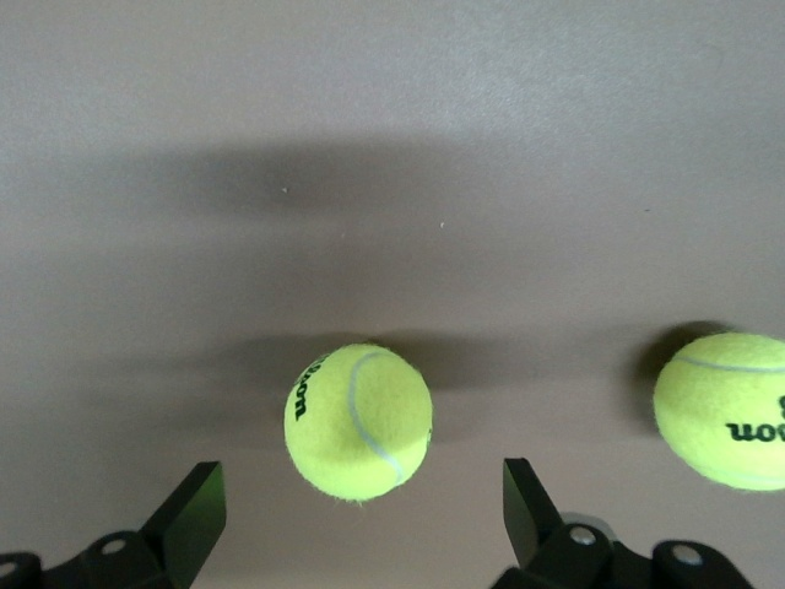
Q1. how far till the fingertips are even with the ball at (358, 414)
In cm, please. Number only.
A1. 2.6

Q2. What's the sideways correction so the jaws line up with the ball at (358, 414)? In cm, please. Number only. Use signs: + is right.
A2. -0.3

